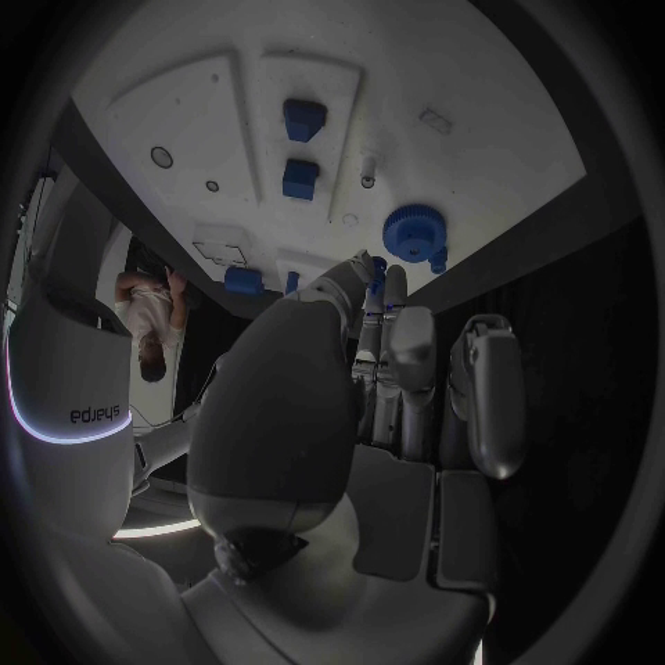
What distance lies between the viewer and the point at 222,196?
0.439 ft

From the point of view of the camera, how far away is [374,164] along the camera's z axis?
109 millimetres

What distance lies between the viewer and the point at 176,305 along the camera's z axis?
37.66 inches

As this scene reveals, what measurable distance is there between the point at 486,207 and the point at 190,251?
38.5cm

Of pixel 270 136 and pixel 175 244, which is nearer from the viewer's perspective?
pixel 270 136

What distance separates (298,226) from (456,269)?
194 mm

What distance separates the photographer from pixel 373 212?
6.08 inches

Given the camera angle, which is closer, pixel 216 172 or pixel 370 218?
pixel 216 172

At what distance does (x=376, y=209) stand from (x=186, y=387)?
1.901 meters

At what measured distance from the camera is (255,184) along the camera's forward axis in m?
0.129

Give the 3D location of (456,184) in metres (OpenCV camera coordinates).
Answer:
(0.091, -0.089, 0.105)

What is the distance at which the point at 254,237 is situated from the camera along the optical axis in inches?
8.16

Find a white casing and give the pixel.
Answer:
(87,417)

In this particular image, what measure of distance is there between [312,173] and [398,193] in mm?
69

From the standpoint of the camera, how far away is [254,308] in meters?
0.546

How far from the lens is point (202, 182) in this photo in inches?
4.58

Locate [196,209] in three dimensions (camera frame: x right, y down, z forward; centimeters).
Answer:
(-15.5, -11.1, 15.7)

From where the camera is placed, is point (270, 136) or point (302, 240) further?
point (302, 240)
